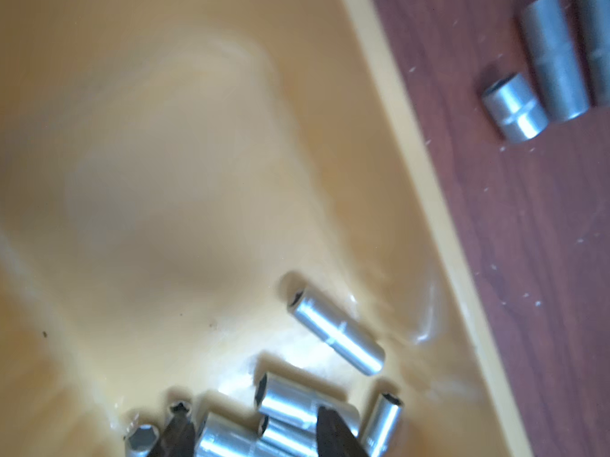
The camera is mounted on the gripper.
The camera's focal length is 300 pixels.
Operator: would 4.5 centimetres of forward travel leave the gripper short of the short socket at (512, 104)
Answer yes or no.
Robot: Yes
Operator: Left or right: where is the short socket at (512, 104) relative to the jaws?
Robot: Right, judging by the image.
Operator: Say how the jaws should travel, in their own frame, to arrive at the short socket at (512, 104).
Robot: Move the gripper 10.3 centimetres right, 8.0 centimetres up and 7.1 centimetres forward.
